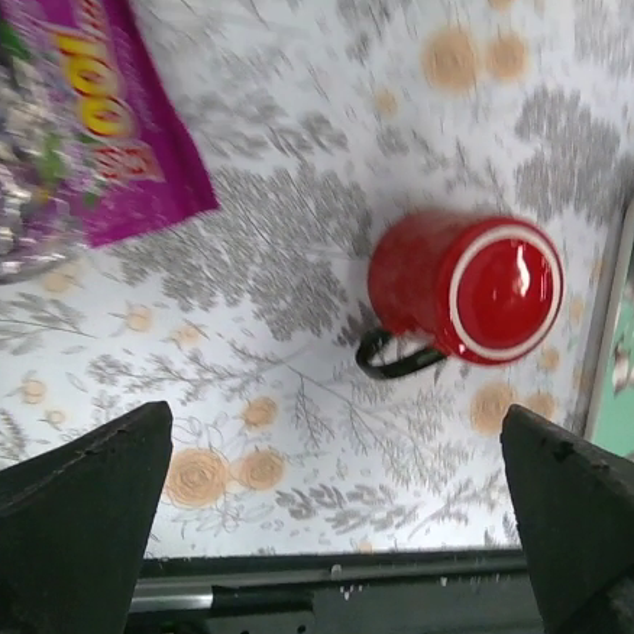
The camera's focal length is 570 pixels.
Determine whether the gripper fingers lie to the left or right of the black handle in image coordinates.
left
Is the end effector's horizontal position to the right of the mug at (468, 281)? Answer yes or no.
No
